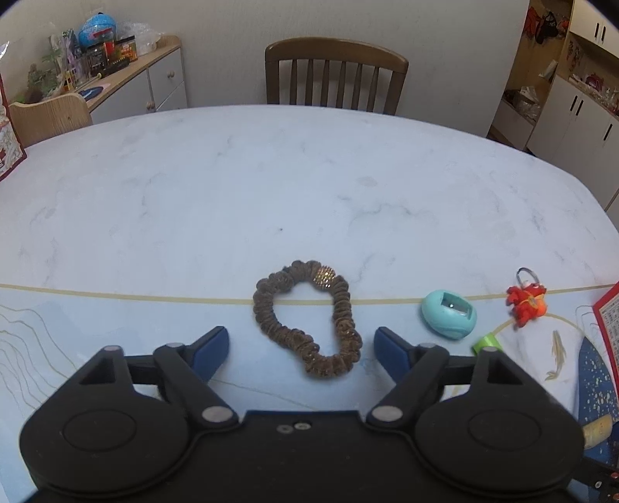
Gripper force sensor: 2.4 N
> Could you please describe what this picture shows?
A black gripper with blue-tipped fingers is in front of a pale marbled table holding a brown scrunchie and a few small colourful items, with a wooden chair and cabinets in the background.
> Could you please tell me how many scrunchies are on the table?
There is one scrunchie on the table.
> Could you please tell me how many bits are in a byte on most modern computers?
A byte has eight bits on most modern computers.
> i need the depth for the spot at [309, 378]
15.6 centimeters.
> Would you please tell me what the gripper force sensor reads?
It reads 2.4 N.
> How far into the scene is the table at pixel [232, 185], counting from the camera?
25.3 centimeters.
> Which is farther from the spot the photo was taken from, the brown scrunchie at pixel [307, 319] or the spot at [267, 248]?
The spot at [267, 248].
